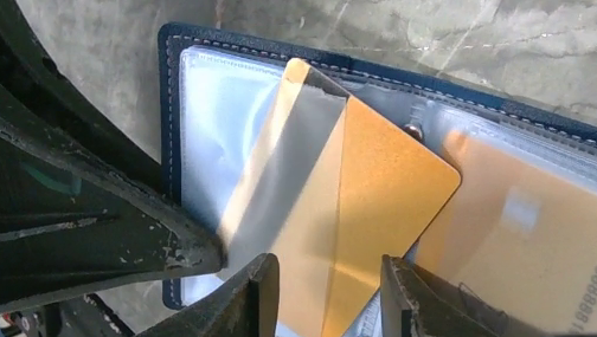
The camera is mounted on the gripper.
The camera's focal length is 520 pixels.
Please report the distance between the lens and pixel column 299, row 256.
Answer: roughly 15.9 centimeters
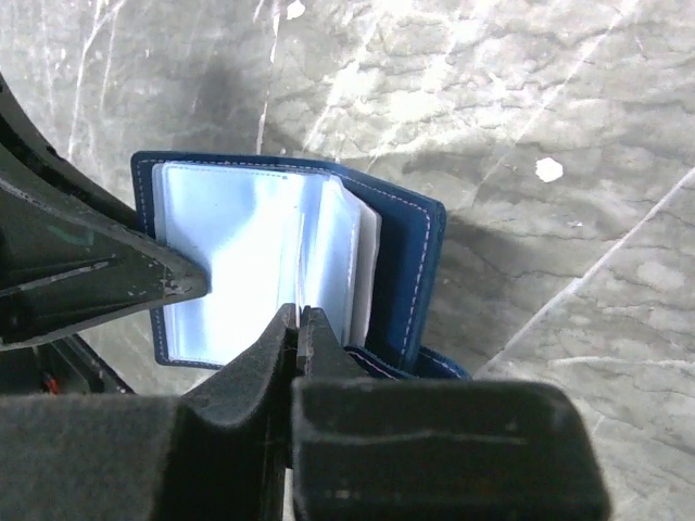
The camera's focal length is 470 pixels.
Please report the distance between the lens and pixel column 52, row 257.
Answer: roughly 17.1 centimeters
